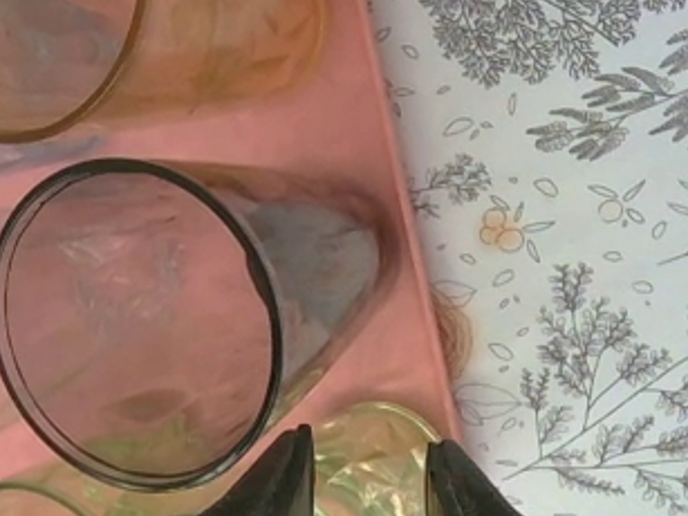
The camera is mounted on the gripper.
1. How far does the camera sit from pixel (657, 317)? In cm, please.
30.8 centimetres
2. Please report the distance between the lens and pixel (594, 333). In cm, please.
31.7 centimetres
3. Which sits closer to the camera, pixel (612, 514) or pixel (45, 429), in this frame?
Pixel (45, 429)
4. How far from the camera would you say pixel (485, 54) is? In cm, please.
31.7 centimetres
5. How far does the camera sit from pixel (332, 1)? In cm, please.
32.8 centimetres
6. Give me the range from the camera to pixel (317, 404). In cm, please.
35.2 centimetres
